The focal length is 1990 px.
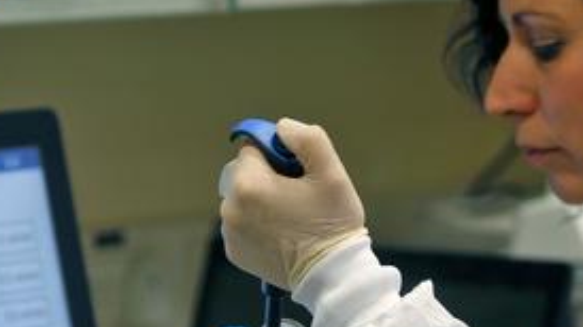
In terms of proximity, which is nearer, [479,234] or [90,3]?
[90,3]

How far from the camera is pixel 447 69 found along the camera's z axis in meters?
1.90

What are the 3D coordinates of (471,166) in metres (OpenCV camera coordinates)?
(0.22, 0.00, 2.44)

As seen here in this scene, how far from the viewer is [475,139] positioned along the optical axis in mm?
2444

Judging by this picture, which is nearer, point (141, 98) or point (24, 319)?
point (24, 319)

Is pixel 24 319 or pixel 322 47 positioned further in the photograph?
pixel 322 47

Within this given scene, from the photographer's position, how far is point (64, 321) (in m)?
1.69

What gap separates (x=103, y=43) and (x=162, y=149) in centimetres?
14

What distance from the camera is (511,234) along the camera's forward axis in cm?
214

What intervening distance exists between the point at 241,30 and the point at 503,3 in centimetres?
65

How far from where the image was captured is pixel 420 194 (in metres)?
2.35

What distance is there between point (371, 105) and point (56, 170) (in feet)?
2.31

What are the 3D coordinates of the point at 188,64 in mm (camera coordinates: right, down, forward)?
(-112, -108, 2172)

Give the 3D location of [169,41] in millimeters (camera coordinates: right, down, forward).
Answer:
(-132, -132, 2148)

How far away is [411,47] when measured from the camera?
237 centimetres

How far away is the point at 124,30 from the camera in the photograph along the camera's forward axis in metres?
2.11

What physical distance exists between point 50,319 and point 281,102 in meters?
0.63

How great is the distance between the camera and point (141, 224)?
7.05 ft

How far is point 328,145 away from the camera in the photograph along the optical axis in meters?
1.41

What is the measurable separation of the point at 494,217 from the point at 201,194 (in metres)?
0.32

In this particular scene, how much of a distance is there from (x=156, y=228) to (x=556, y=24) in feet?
2.42
